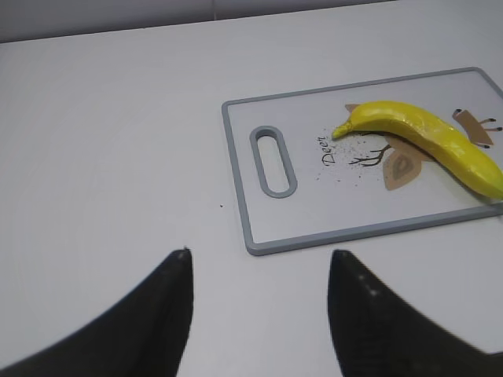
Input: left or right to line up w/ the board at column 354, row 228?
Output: Right.
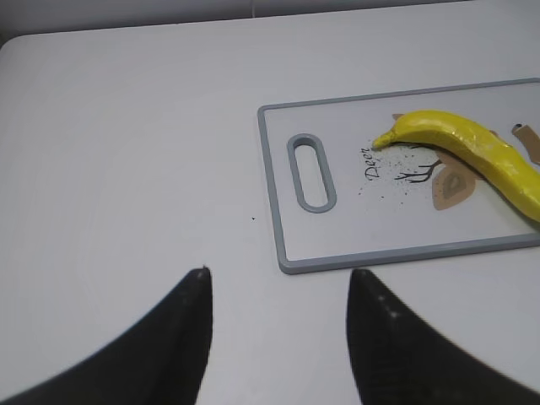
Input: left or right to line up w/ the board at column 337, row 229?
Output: Right.
